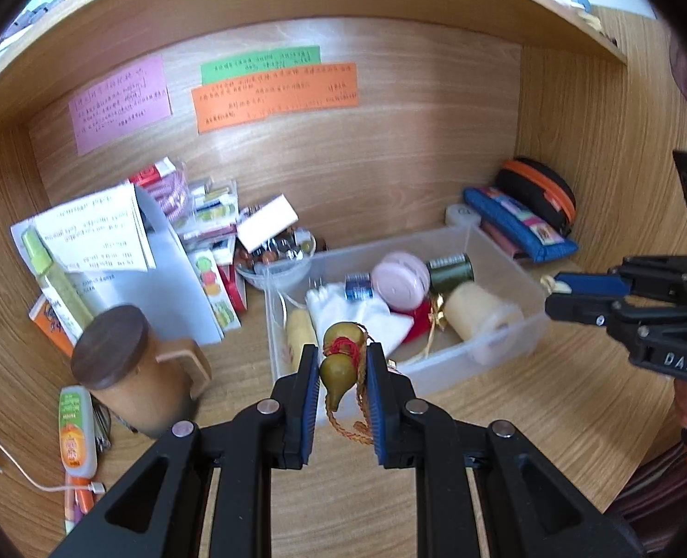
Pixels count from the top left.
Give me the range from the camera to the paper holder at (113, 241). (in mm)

approx. 170 mm

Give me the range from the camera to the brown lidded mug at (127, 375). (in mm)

approx. 156 mm

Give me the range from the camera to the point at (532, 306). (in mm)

approx. 242 mm

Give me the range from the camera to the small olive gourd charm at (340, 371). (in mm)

approx. 109 mm

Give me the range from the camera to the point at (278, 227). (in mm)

approx. 320 mm

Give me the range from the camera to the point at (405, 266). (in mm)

approx. 277 mm

